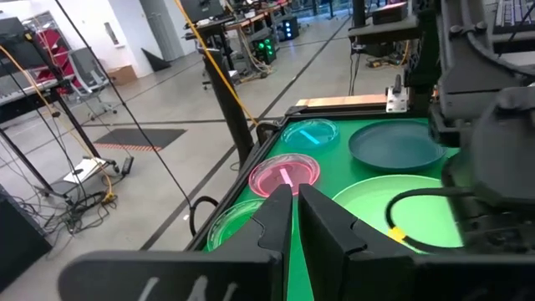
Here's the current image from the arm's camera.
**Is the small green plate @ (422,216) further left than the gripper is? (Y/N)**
N

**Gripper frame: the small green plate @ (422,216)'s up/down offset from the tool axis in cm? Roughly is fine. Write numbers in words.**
down by eighteen centimetres

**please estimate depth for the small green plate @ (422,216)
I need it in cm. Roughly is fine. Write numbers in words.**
forty-one centimetres

